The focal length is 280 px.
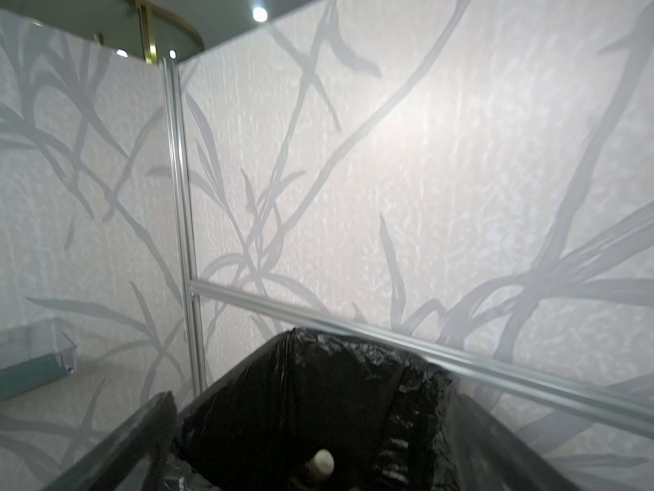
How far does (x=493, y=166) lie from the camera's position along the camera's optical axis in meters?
0.40

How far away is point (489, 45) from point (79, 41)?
0.75 metres

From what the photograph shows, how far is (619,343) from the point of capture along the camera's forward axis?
37.0 centimetres

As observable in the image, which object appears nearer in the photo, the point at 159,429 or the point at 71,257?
the point at 159,429

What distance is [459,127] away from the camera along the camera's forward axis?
0.41 metres

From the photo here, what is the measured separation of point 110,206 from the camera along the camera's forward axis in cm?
60.8

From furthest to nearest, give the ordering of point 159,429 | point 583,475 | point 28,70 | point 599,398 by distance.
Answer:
point 28,70 > point 583,475 > point 599,398 > point 159,429

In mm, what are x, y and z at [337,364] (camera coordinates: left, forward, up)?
(-16, 496, -200)

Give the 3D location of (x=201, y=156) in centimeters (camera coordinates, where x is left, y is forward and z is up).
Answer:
(32.9, 69.8, 21.5)

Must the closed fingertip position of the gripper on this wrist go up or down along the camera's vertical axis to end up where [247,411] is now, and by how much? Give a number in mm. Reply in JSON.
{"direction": "down", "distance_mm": 185}

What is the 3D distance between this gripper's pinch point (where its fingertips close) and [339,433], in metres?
0.50

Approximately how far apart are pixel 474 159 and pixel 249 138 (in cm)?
44.9

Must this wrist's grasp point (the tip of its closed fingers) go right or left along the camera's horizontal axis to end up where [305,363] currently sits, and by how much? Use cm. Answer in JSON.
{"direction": "left", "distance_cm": 3.5}

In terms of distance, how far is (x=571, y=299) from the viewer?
0.39 metres

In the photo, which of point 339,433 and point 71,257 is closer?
point 339,433

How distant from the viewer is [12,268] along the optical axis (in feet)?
1.57

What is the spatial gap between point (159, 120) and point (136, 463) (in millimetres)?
807

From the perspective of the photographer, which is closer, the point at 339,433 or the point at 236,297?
the point at 339,433

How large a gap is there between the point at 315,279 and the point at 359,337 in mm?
152

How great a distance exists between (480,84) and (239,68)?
471 mm

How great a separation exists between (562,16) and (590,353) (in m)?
0.39

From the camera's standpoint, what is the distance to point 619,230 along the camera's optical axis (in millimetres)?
354

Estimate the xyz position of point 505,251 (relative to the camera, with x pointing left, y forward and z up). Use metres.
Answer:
(-0.254, 0.414, -0.008)

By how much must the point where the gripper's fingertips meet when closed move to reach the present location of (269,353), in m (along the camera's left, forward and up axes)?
(0.090, 0.363, -0.119)

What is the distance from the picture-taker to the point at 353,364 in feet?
1.57

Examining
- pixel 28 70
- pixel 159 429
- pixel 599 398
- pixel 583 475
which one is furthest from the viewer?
pixel 28 70

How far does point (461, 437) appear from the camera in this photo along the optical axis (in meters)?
0.09
